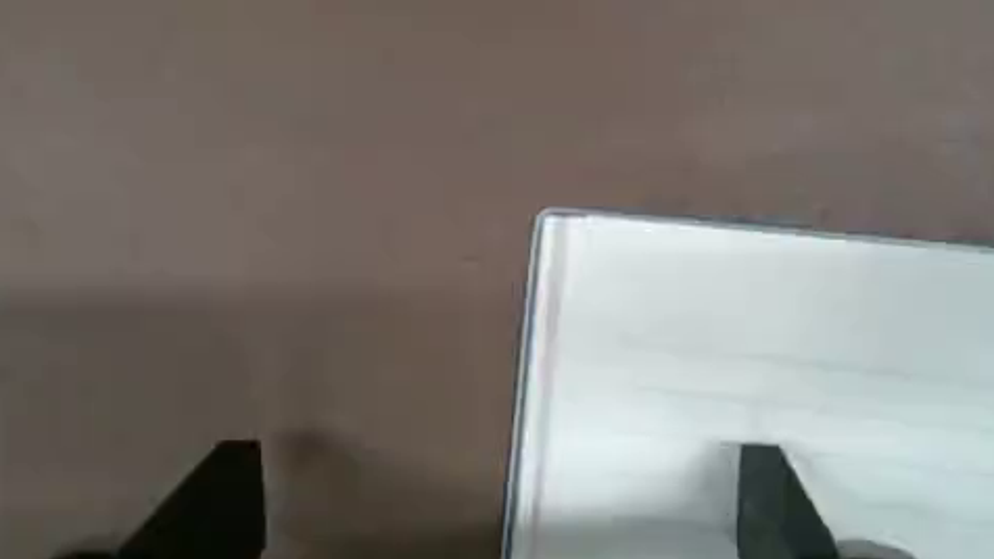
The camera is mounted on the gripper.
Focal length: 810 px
* **gripper translation to the notebook:** 0.09 m right, 0.01 m up and 0.01 m back
